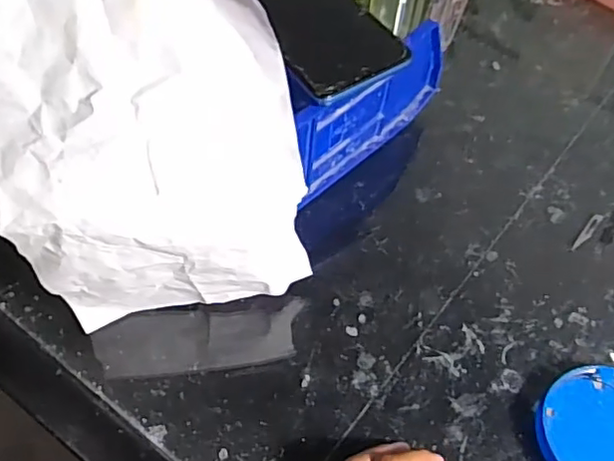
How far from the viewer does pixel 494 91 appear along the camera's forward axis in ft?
1.639

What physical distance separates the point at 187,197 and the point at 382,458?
6.63 inches

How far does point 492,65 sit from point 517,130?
7.0cm

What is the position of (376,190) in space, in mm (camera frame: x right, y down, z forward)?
(51, -26, 441)

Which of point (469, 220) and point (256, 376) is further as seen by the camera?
point (469, 220)

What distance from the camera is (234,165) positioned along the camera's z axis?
29.8 cm

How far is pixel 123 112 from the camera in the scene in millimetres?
286

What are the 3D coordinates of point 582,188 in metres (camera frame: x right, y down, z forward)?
(0.205, -0.028, 0.448)

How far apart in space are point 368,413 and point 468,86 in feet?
0.956

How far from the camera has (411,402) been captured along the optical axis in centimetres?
34.9

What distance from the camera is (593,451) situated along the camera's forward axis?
1.079 ft

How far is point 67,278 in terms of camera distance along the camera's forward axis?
323 millimetres

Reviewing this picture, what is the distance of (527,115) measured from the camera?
19.16 inches

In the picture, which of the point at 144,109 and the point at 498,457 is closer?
the point at 144,109

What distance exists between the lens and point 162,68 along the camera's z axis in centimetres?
28.3

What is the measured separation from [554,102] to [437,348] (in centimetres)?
24.6

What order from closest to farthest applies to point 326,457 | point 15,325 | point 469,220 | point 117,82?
1. point 117,82
2. point 326,457
3. point 15,325
4. point 469,220

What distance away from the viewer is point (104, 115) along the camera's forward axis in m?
0.284

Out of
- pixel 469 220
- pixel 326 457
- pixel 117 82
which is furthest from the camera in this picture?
pixel 469 220

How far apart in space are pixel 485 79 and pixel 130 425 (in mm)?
386

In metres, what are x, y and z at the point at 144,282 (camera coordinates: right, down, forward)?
(-0.094, 0.032, 0.340)

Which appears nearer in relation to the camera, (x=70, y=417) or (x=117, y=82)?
(x=117, y=82)

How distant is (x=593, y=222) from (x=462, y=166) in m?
0.102
